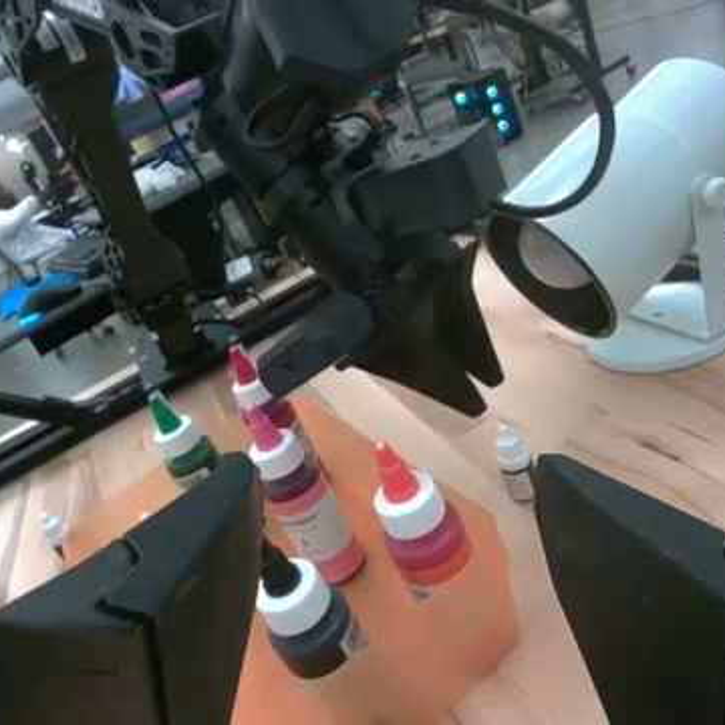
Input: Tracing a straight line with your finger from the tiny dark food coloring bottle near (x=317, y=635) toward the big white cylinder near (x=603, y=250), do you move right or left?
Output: right
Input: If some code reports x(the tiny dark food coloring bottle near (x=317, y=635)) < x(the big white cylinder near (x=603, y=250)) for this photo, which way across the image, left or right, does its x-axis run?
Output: right
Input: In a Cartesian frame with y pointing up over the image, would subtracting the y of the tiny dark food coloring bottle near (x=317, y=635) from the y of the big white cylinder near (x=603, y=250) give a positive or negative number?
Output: positive
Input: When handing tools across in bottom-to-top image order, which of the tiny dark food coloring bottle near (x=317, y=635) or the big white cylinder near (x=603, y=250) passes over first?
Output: the tiny dark food coloring bottle
